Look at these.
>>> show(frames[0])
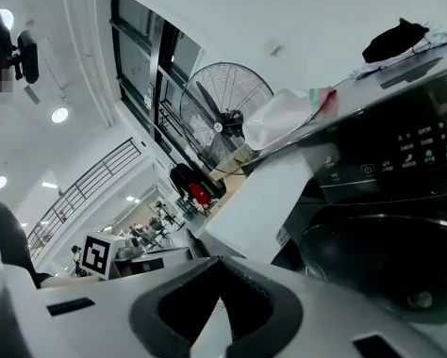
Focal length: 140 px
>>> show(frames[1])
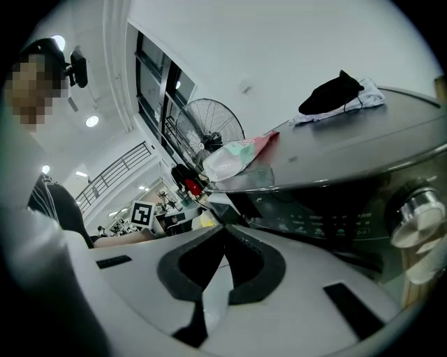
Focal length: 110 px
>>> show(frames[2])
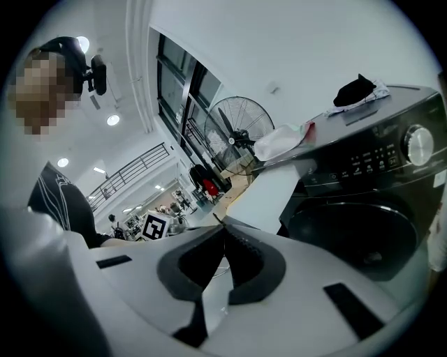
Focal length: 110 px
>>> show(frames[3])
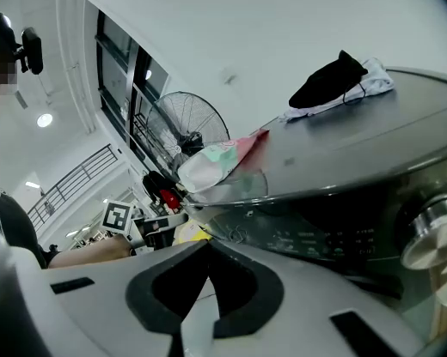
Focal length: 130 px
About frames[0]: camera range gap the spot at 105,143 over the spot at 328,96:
402 centimetres.
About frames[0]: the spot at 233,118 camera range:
92 centimetres.
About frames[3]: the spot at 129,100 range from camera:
185 centimetres.
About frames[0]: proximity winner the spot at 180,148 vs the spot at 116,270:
The spot at 116,270.
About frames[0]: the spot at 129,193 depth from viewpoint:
470 centimetres.
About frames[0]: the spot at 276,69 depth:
75 centimetres.
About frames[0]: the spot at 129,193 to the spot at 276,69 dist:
564 centimetres.
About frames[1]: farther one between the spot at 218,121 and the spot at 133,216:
The spot at 218,121.
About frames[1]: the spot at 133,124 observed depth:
392 centimetres.
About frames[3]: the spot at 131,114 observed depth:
217 centimetres.
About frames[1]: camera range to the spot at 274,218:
15 centimetres.
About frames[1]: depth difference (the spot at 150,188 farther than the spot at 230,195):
437 centimetres.
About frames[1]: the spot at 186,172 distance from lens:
319 centimetres.
